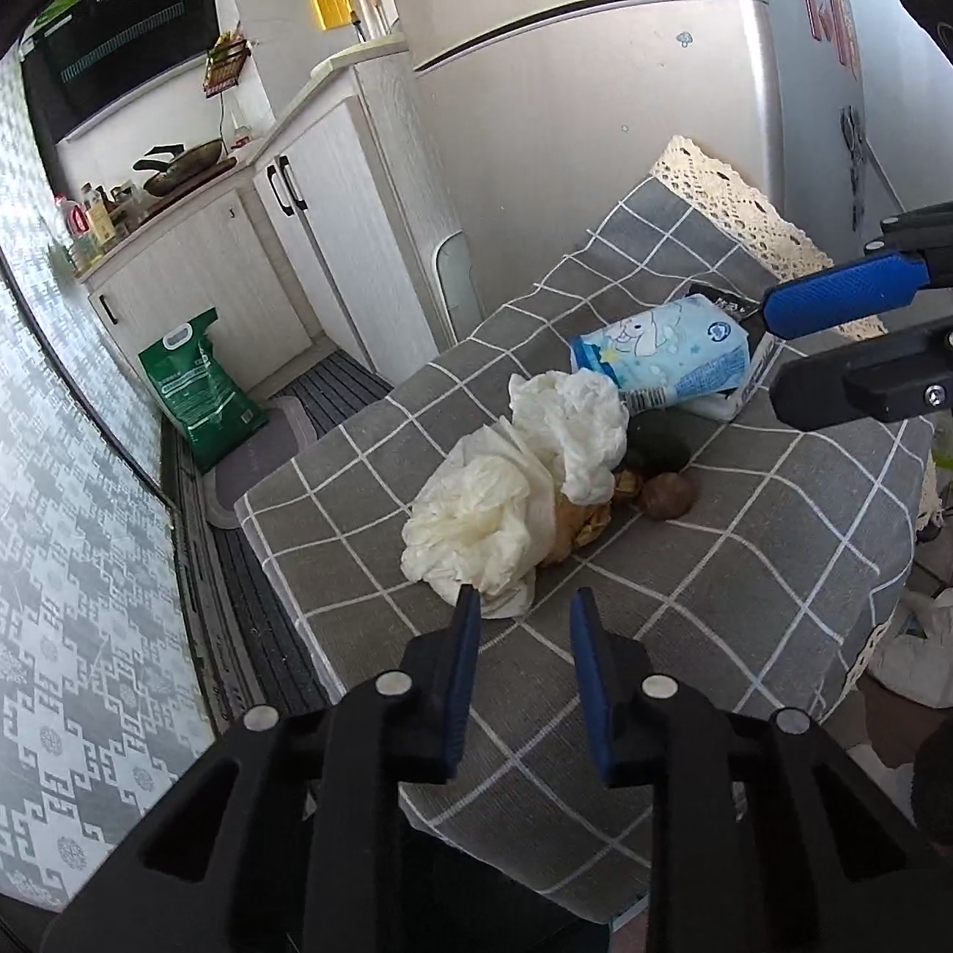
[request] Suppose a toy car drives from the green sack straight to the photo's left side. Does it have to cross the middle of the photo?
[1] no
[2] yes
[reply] 1
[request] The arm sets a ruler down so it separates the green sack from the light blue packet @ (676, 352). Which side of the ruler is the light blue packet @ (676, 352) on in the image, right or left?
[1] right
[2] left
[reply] 1
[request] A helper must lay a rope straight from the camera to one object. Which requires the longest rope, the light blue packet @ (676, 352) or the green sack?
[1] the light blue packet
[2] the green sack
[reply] 2
